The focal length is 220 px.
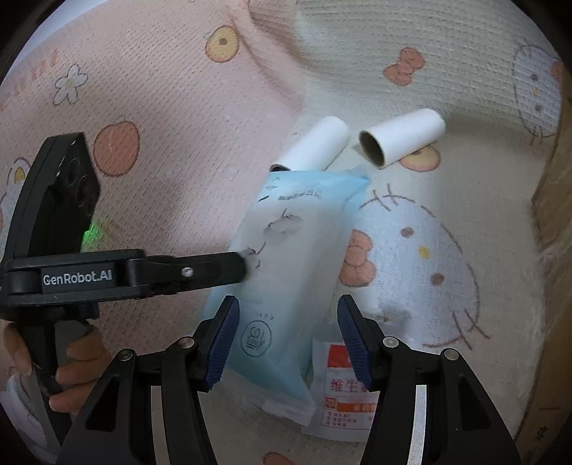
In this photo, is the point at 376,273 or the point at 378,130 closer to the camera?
the point at 376,273

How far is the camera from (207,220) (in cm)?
24.1

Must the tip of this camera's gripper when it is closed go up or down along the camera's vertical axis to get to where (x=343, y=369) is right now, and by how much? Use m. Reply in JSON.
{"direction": "down", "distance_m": 0.040}

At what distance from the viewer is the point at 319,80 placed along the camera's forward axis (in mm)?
243

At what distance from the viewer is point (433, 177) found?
172 mm

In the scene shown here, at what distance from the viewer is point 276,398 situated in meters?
0.109

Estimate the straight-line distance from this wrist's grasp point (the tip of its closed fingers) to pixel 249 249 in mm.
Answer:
41

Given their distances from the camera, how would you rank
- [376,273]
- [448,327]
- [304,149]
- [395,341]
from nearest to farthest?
1. [395,341]
2. [448,327]
3. [376,273]
4. [304,149]

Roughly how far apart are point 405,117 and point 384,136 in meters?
0.048

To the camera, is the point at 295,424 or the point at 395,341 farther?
the point at 295,424

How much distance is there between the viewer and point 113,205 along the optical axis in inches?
7.10

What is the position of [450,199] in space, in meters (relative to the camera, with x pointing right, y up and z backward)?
(0.146, 0.037, -0.152)

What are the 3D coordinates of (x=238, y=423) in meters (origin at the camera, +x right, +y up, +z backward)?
(-0.034, -0.130, -0.113)

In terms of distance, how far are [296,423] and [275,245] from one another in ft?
0.384

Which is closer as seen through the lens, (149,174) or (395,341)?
(395,341)

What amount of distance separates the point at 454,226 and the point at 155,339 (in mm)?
301

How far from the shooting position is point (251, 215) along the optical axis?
157 millimetres

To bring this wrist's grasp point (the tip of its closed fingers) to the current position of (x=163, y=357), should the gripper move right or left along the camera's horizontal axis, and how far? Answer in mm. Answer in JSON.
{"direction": "left", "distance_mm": 45}

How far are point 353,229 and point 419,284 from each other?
71mm

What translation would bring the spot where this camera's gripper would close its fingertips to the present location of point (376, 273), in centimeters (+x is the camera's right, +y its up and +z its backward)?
(6.3, 1.4, -1.7)

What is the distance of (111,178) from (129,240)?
0.073m

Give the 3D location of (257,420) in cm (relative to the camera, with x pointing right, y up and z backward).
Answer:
(-1.9, -12.2, -11.2)

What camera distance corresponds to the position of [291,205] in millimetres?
147

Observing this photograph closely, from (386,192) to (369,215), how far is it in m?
0.032

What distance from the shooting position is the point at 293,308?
11.4 centimetres

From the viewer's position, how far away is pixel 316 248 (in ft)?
0.423

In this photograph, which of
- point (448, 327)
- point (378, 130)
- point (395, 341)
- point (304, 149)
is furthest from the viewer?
point (304, 149)
